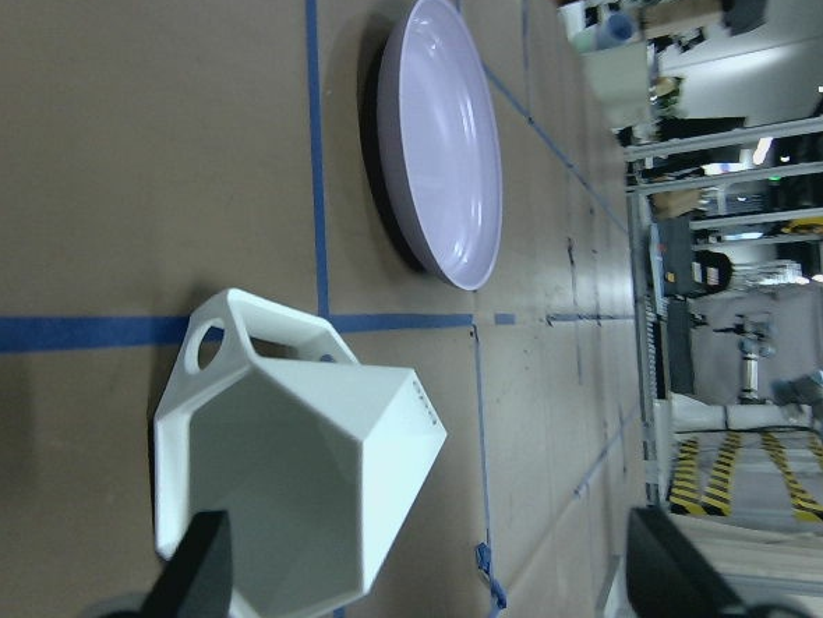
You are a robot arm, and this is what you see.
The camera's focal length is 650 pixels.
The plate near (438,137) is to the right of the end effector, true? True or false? True
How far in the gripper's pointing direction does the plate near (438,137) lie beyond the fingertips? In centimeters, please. About 32.3 centimetres
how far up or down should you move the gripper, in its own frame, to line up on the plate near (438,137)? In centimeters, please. Up 13.2 centimetres
